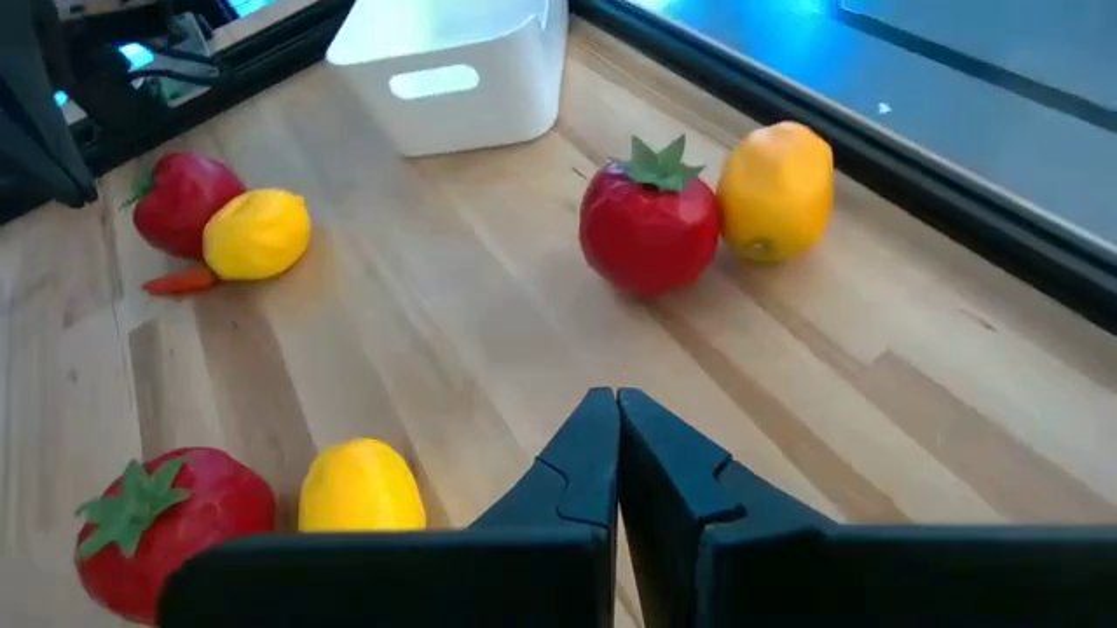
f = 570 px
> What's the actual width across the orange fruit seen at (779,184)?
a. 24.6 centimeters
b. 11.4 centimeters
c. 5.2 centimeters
c. 5.2 centimeters
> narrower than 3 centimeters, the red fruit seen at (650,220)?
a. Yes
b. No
b. No
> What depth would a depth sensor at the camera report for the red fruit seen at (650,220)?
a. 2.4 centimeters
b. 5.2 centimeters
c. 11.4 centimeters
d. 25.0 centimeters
d. 25.0 centimeters
